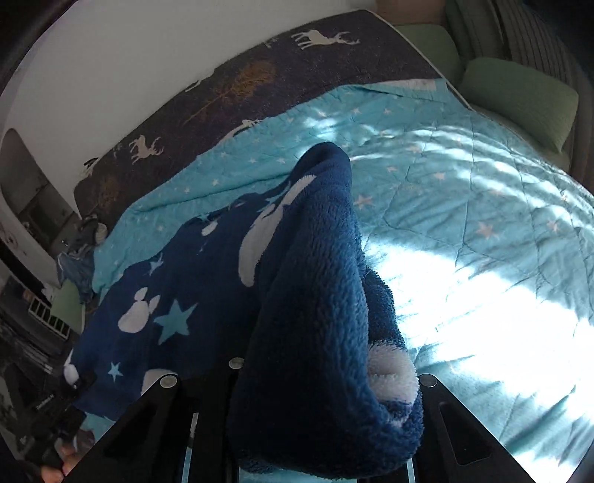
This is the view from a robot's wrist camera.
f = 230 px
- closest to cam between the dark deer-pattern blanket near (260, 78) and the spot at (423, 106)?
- The spot at (423, 106).
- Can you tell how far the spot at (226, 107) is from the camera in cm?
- 66.9 centimetres.
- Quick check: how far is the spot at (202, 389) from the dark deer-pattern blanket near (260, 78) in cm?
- 91.5 centimetres.
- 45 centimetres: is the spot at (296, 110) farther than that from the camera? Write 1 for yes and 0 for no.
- 1
